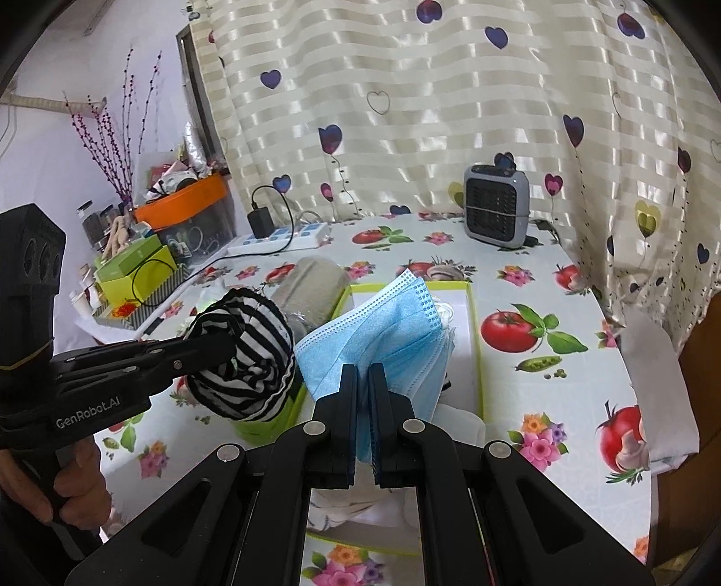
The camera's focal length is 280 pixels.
The camera sees the point at (562, 191) at a depth of 17.1 inches.
In camera coordinates, the point at (367, 222) has a depth of 24.2 inches.
The range from the camera to the point at (317, 243) is 21.9 inches.
From the viewpoint of this photo, the point at (181, 391) is 11.8 inches away.
The point at (218, 304) sits 5.9 inches from the camera.
